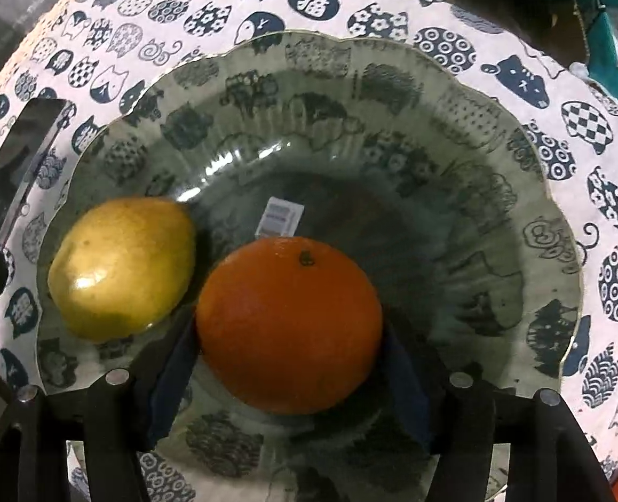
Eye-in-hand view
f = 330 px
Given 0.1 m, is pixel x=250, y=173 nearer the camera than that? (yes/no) no
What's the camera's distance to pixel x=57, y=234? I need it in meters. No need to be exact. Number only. 0.14
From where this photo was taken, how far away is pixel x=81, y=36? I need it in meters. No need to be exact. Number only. 0.23
